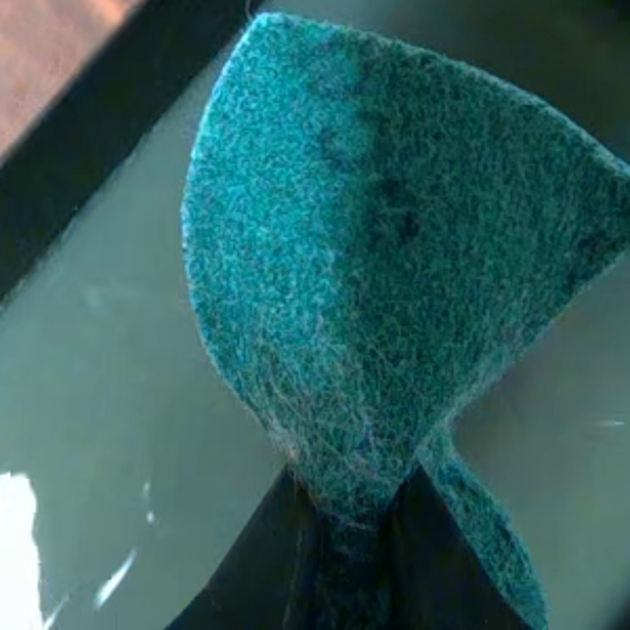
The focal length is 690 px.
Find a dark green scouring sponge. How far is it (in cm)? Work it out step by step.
Location: (410, 208)
Opposite edges: (329, 513), (470, 66)
Span in the image = sqrt((470 - 329)^2 + (513 - 66)^2) = 469 px
True span: about 5.7 cm
Depth = focal length * true span / span in the image = 690 * 5.7 / 469 = 8.4 cm
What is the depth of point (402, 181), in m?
0.083
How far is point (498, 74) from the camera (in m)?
0.180
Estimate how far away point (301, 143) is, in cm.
8.4
